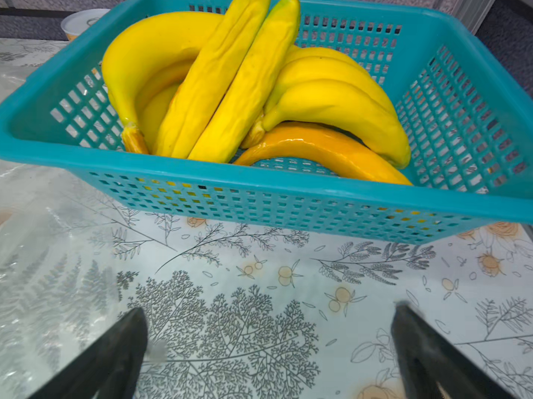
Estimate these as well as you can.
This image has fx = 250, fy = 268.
Prompt: Gripper-to-yellow banana located at (248, 91) alignment offset, please.
A. left by 0.6 inches; down by 2.1 inches B. left by 0.6 inches; up by 2.1 inches
Response: B

Prompt: Say whether the basket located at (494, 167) is less than 20 inches from the pincer tips.
A. Yes B. No
Response: A

Prompt: Depth of the yellow banana located at (248, 91) from the viewer?
A. 8.4 inches B. 4.0 inches C. 17.6 inches
Response: A

